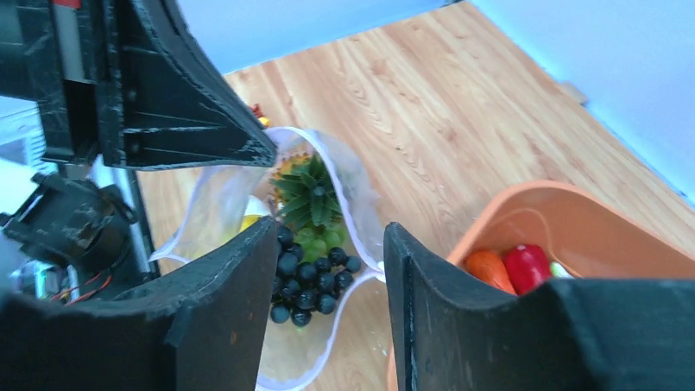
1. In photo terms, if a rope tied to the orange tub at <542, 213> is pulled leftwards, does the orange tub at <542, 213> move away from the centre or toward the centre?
Toward the centre.
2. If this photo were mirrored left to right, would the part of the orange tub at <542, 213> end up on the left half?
Yes.
